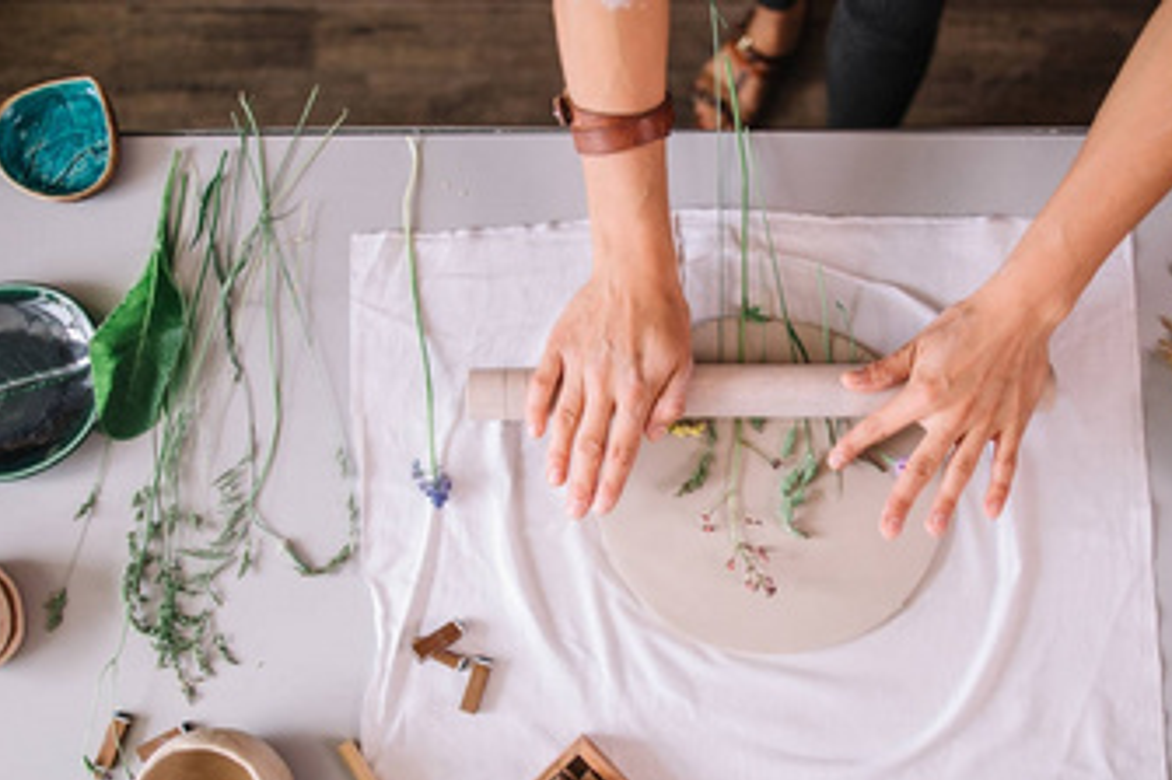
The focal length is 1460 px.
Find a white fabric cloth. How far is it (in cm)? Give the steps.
Location: (736, 725)
Opposite edges: (365, 501), (1156, 662)
Size in the image = sqrt((1156 - 365)^2 + (662 - 501)^2) = 807 px
Actual size: about 59.1 cm
Depth = focal length * actual size / size in the image = 1460 * 59.1 / 807 = 106.9 cm
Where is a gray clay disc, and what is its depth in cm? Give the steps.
Location: (795, 568)
Opposite edges: (624, 494), (925, 575)
Size in the image = sqrt((925 - 624)^2 + (575 - 494)^2) = 312 px
Actual size: about 22.6 cm
Depth = focal length * actual size / size in the image = 1460 * 22.6 / 312 = 105.8 cm
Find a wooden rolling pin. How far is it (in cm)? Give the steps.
Location: (708, 393)
Opposite edges: (467, 393), (893, 393)
Size in the image = 893 - 467 = 426 px
Actual size: about 29.7 cm
Depth = focal length * actual size / size in the image = 1460 * 29.7 / 426 = 101.8 cm
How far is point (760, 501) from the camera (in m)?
1.065
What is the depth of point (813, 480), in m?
1.068
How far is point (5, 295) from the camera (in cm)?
104.3
